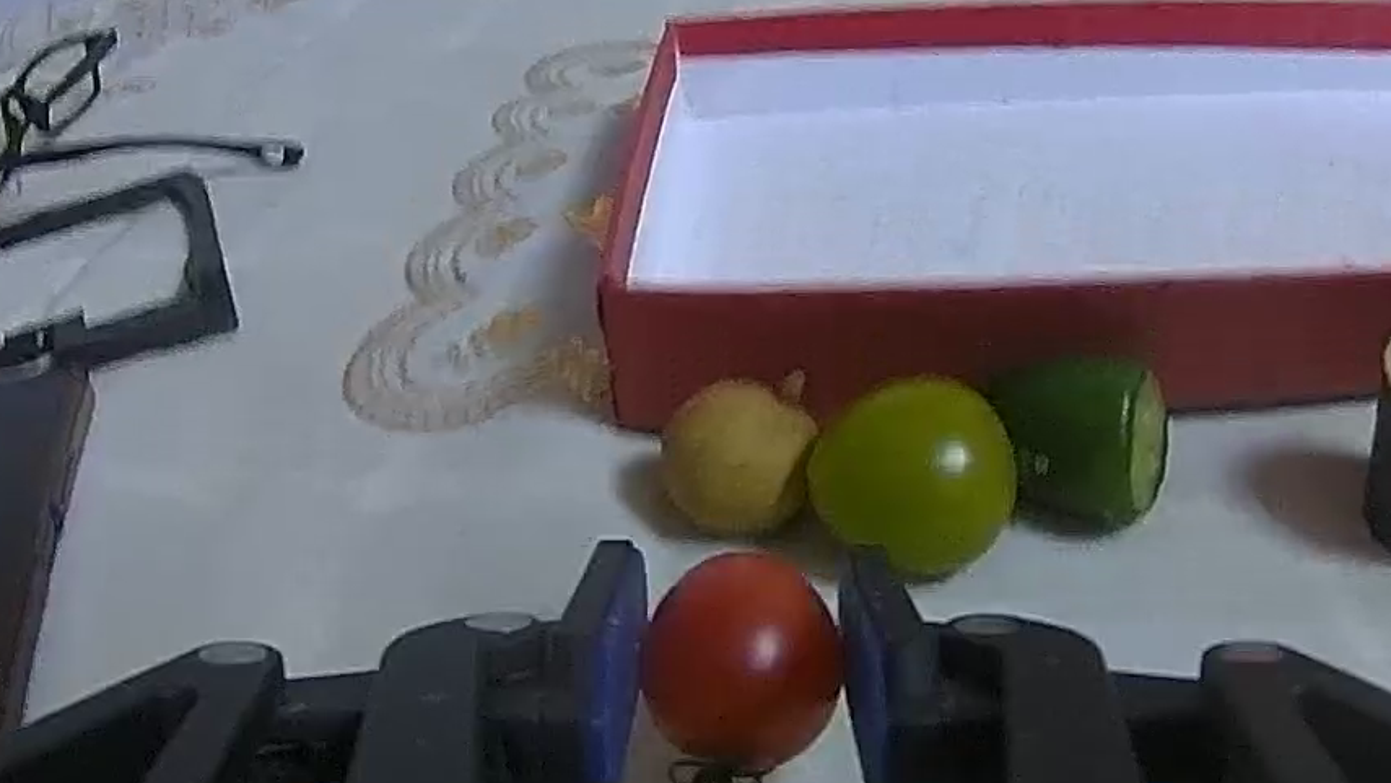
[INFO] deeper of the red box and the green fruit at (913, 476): The red box
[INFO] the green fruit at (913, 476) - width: 3.4 cm
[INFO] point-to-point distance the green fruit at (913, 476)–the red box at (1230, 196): 18.2 cm
